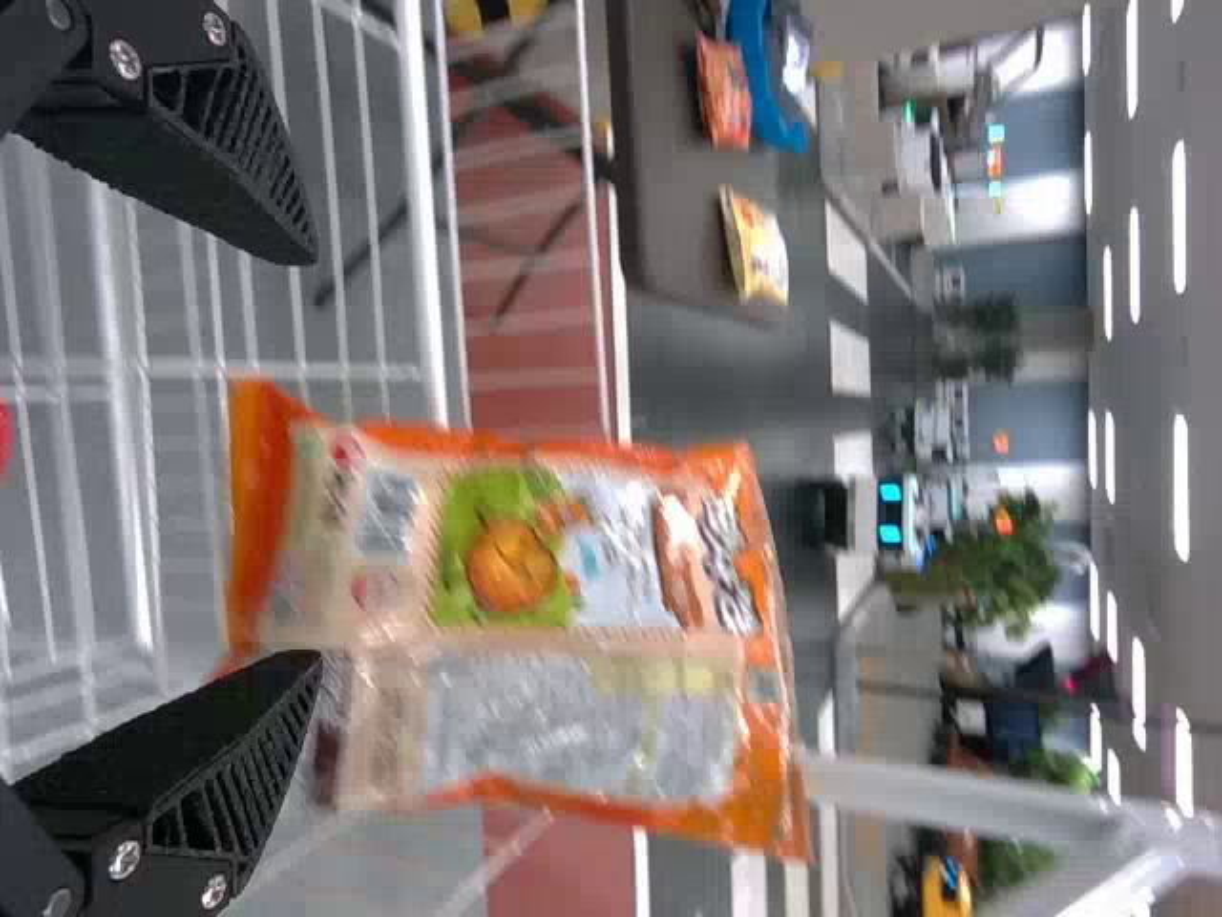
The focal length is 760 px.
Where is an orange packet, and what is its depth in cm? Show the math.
Pixel: (722, 92)
Opposite edges: (721, 41), (727, 148)
Span in pixels = sqrt((727 - 721)^2 + (148 - 41)^2) = 107 px
True span ≈ 16.9 cm
Depth = focal length * true span / span in pixels = 760 * 16.9 / 107 = 120.0 cm
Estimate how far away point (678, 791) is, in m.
0.261
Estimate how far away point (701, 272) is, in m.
1.230
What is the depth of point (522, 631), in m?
0.258
